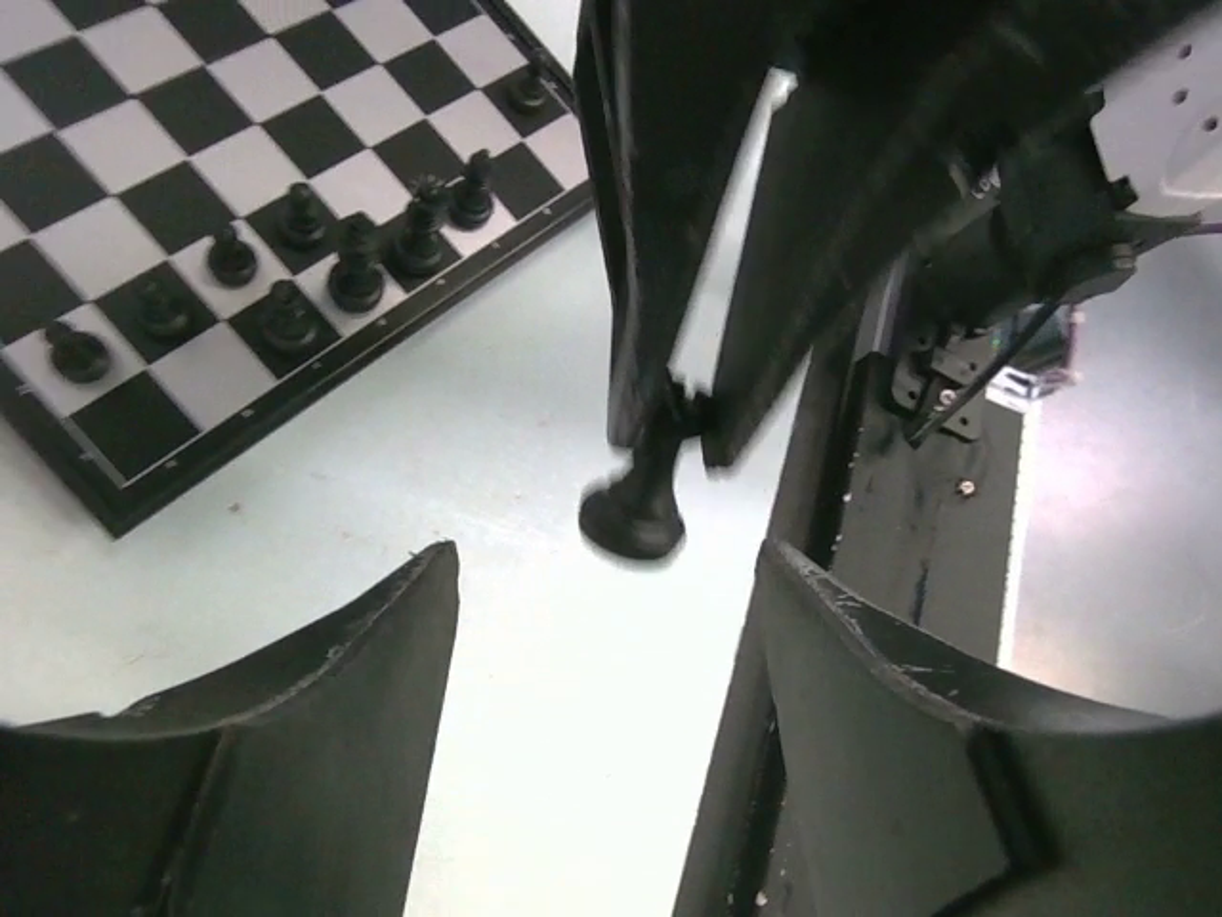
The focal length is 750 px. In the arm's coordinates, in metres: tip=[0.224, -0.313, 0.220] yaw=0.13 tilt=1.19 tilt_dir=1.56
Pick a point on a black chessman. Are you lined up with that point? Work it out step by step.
Black chessman: pixel (302, 228)
Going straight down, the gripper lands at: (590, 561)
Error right in the image ≈ -0.086 m
Error up in the image ≈ 0.173 m
Image right, in the arm's axes = (cos(yaw), sin(yaw)) = (cos(0.13), sin(0.13)) = (0.992, 0.130)
Image up, in the arm's axes = (-sin(yaw), cos(yaw)) = (-0.130, 0.992)
Move = error right × image right + error up × image up = -0.086 × (0.992, 0.130) + 0.173 × (-0.130, 0.992) = (-0.108, 0.160) m
Goal = tip + move = (0.224, -0.313) + (-0.108, 0.160) = (0.116, -0.153) m
Length of the move = √((-0.108)² + 0.160²) = 0.193 m
Lined up (within 0.02 m)? 0.193 ≥ 0.02, so no
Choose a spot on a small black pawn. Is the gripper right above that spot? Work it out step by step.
Small black pawn: pixel (354, 281)
Going straight down, the gripper lands at: (590, 561)
Error right in the image ≈ -0.062 m
Error up in the image ≈ 0.146 m
Image right, in the arm's axes = (cos(yaw), sin(yaw)) = (cos(0.13), sin(0.13)) = (0.992, 0.130)
Image up, in the arm's axes = (-sin(yaw), cos(yaw)) = (-0.130, 0.992)
Move = error right × image right + error up × image up = -0.062 × (0.992, 0.130) + 0.146 × (-0.130, 0.992) = (-0.080, 0.137) m
Goal = tip + move = (0.224, -0.313) + (-0.080, 0.137) = (0.144, -0.176) m
Length of the move = √((-0.080)² + 0.137²) = 0.159 m
Lined up (within 0.02 m)? 0.159 ≥ 0.02, so no
